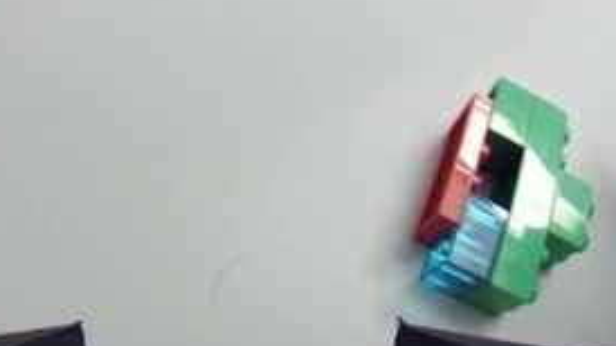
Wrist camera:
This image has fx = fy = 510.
> From where this photo was taken, how far away is the red brick @ (x=450, y=169)?
A: 1.25 meters B: 0.68 meters C: 0.20 meters D: 0.37 meters
C
> Give the depth of the small translucent blue brick @ (x=462, y=259) relative to the camera.
A: 1.06 meters B: 0.18 meters C: 0.59 meters D: 0.33 meters
B
> Looking at this photo, is the spot at (x=565, y=212) or the spot at (x=581, y=68) farther from where the picture was taken?
A: the spot at (x=581, y=68) B: the spot at (x=565, y=212)
A
